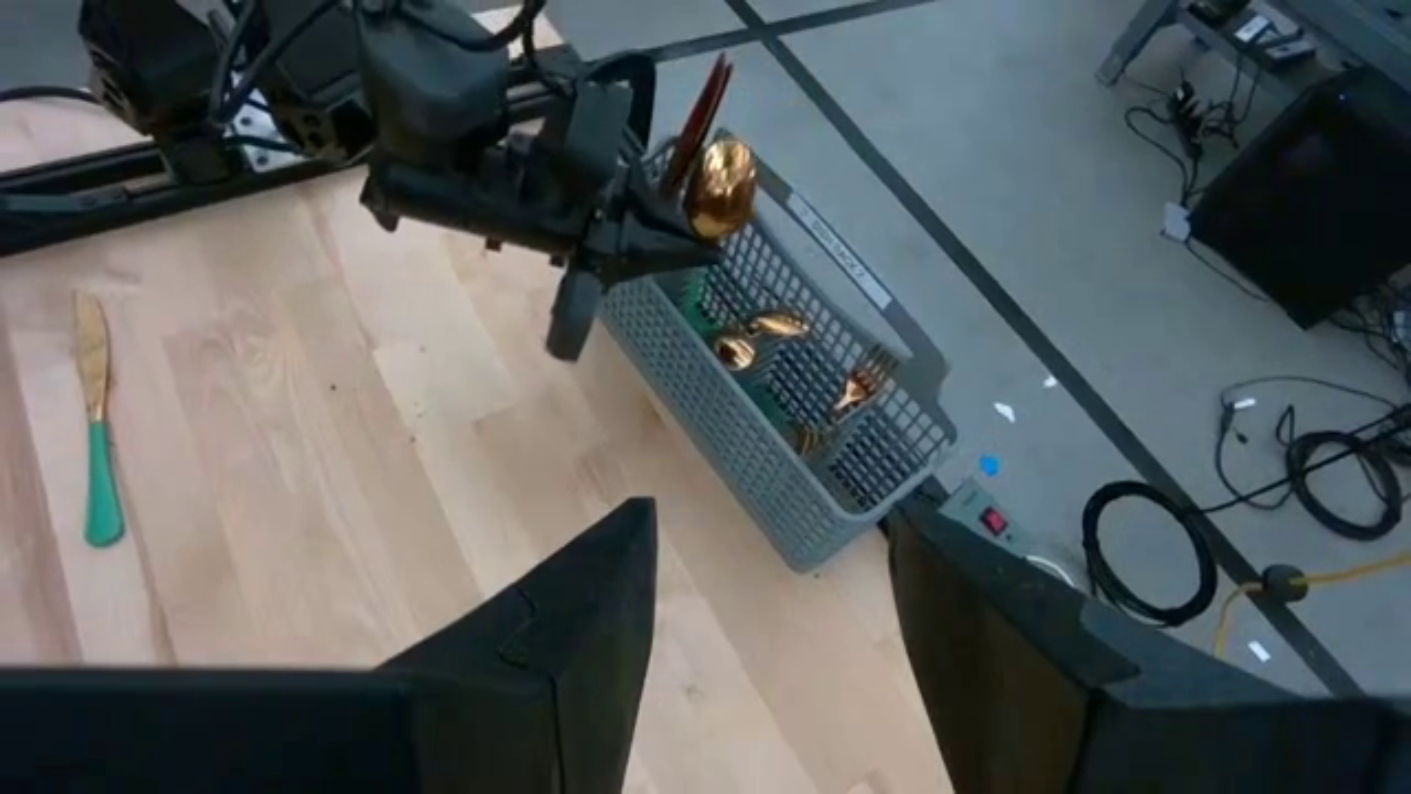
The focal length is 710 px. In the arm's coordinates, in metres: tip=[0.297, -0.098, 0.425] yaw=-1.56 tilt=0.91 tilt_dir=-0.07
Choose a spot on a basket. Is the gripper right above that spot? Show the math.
Basket: at (821, 495)
Going straight down, the gripper lands at: (658, 761)
Error right in the image ≈ 0.092 m
Error up in the image ≈ 0.144 m
Image right, in the arm's axes = (cos(yaw), sin(yaw)) = (cos(-1.56), sin(-1.56)) = (0.011, -1.000)
Image up, in the arm's axes = (-sin(yaw), cos(yaw)) = (1.000, 0.011)
Move = error right * image right + error up * image up = 0.092 * (0.011, -1.000) + 0.144 * (1.000, 0.011) = (0.145, -0.090) m
New position = tip + move = (0.297, -0.098) + (0.145, -0.090) = (0.442, -0.188) m
Distance to move = sqrt(0.145^2 + (-0.090)^2) = 0.171 m
Lined up (within 0.02 m)? 0.171 >= 0.02, so no
